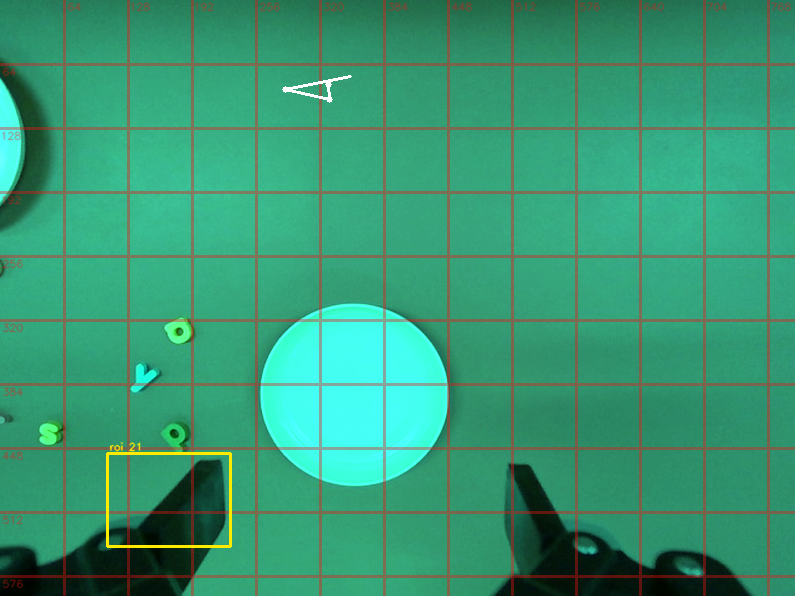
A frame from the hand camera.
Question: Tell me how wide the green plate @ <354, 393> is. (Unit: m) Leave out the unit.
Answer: 0.200

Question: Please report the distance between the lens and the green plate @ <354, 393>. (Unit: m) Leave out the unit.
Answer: 0.528

